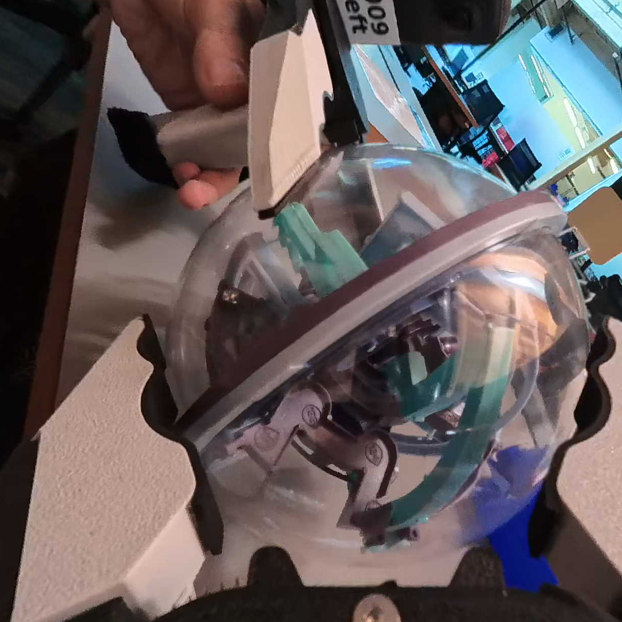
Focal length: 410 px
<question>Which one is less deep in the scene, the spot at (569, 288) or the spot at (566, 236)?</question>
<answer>The spot at (569, 288).</answer>
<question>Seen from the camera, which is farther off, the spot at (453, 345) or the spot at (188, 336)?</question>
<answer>The spot at (188, 336), it's more distant.</answer>
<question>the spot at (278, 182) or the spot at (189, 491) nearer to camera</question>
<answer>I'd say the spot at (189, 491).</answer>
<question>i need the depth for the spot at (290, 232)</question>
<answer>Its depth is about 112 millimetres.</answer>
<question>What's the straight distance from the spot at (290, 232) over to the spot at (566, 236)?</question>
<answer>I get 2208 millimetres.</answer>
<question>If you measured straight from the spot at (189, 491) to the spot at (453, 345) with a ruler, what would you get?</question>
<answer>Roughly 66 millimetres in a straight line.</answer>
